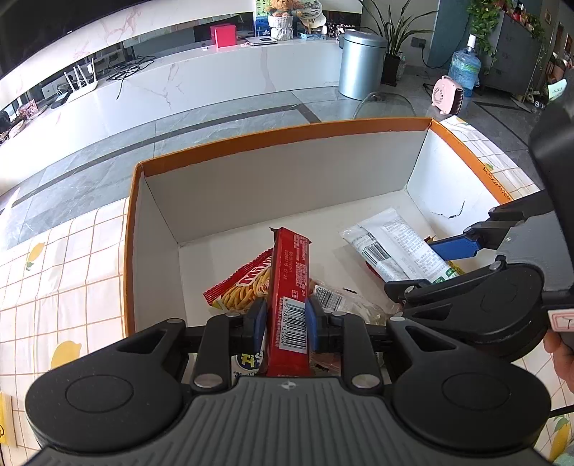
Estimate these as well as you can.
Q: Looking at this photo, what's the depth of point (500, 120)? Answer in mm.
A: roughly 1476 mm
Q: Find the real distance, not the image one, between point (500, 120) and point (213, 32). Answer in mm.
A: roughly 2162 mm
Q: Camera distance of point (281, 114)? Answer in mm.
A: roughly 1237 mm
Q: Quick one: depth of point (144, 71)? Answer in mm.
A: roughly 1014 mm
Q: how about point (428, 219), is it farther than 390 mm from the camera
(yes/no)
A: no
